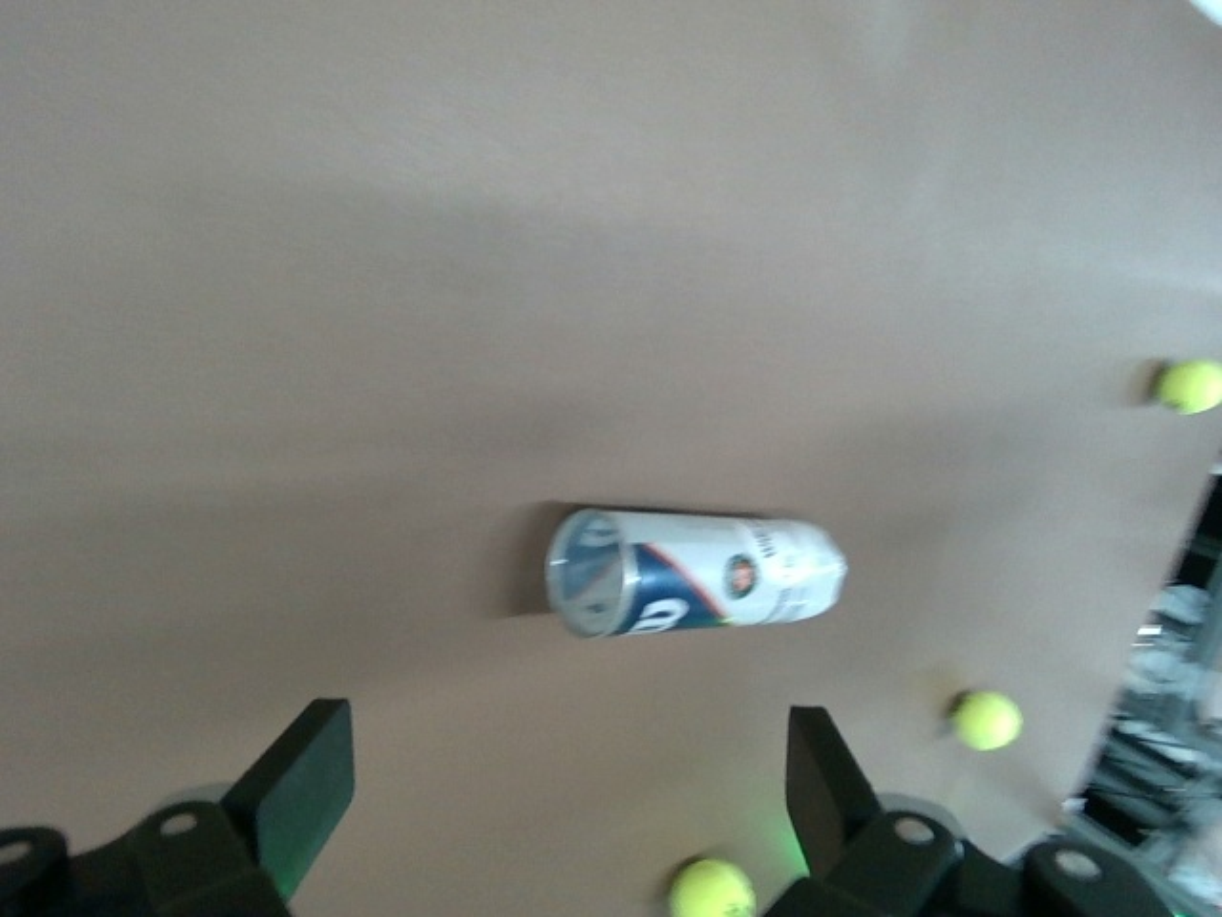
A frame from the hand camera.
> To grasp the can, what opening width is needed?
6.9 centimetres
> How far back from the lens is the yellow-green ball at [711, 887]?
65.5 centimetres
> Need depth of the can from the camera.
41.0 centimetres
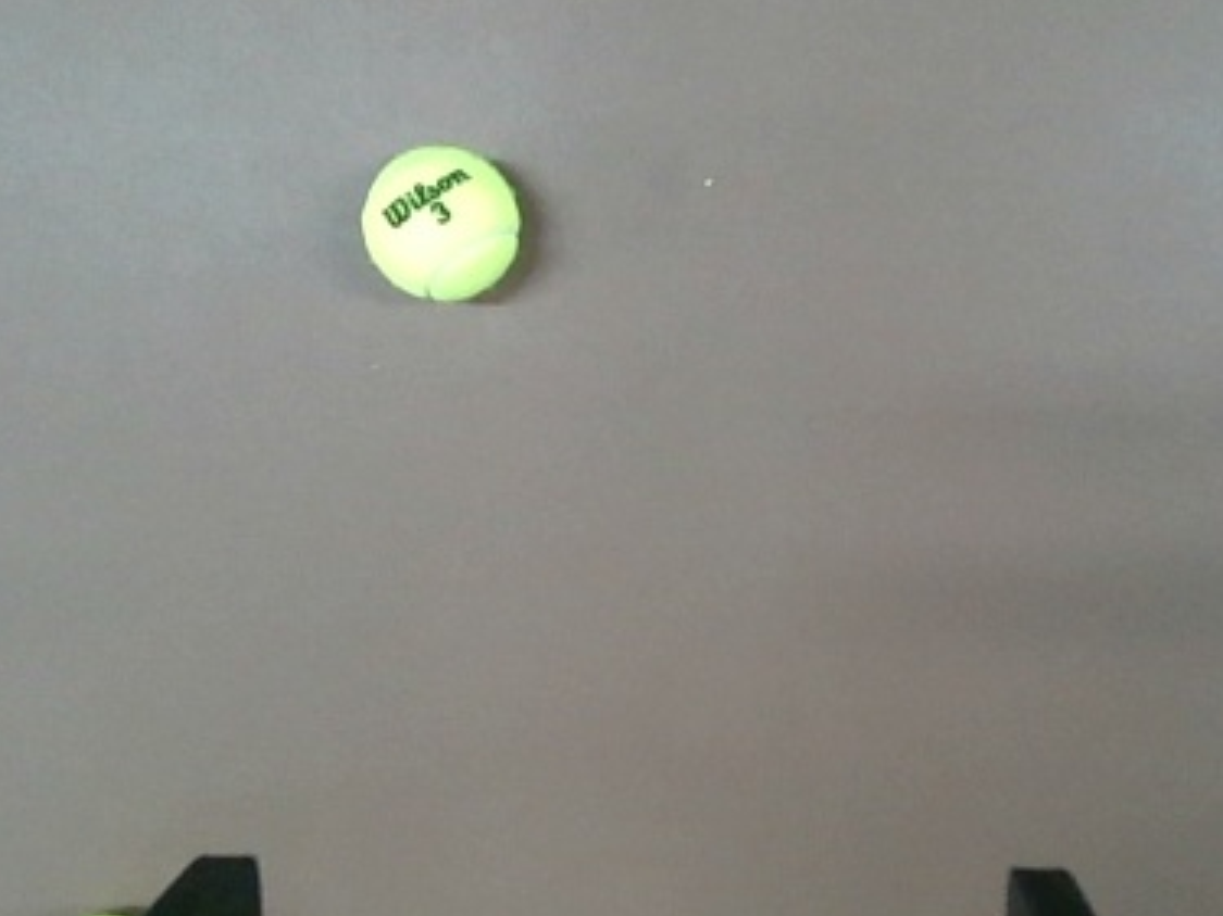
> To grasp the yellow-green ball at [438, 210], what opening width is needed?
6.8 centimetres
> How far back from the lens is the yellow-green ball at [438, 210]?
54.7 centimetres
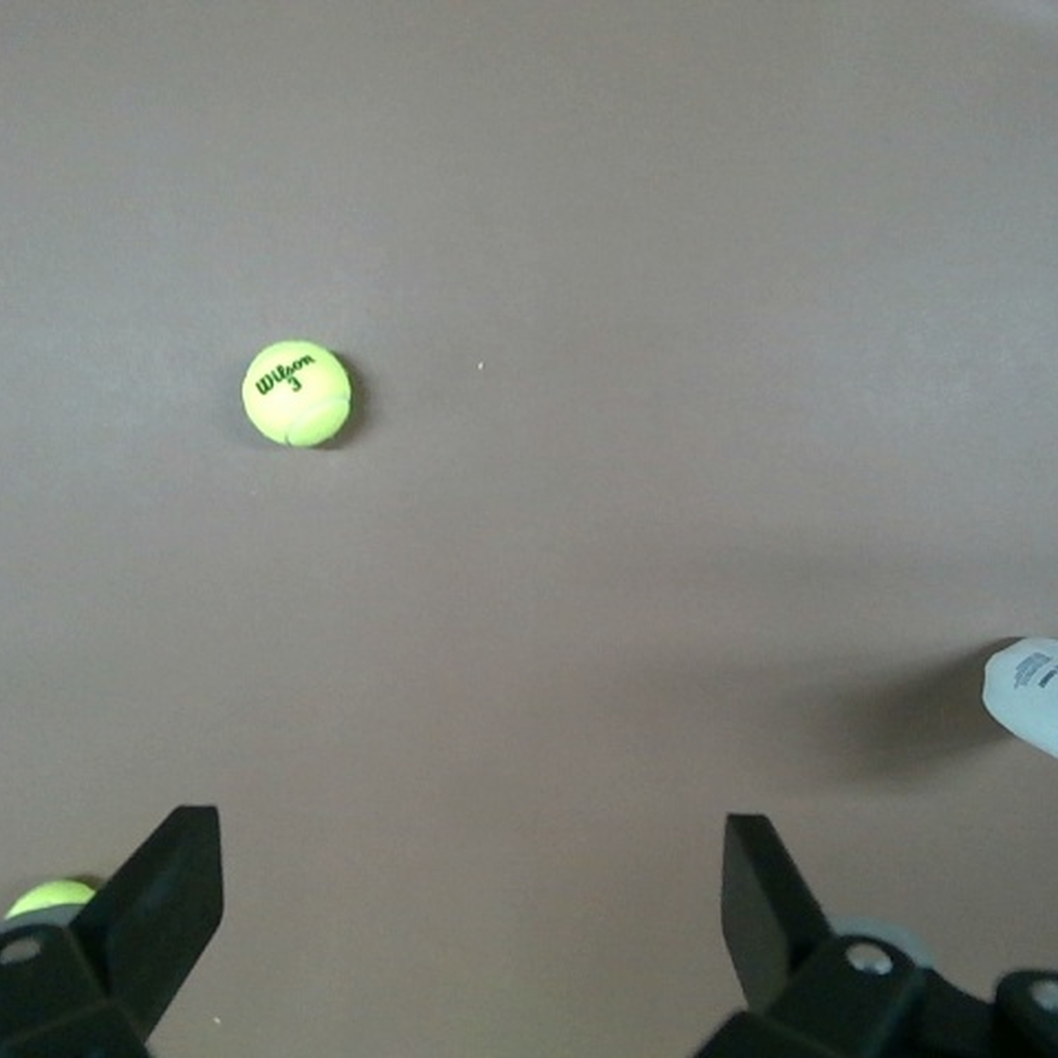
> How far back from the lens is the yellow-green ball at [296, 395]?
54.4 centimetres
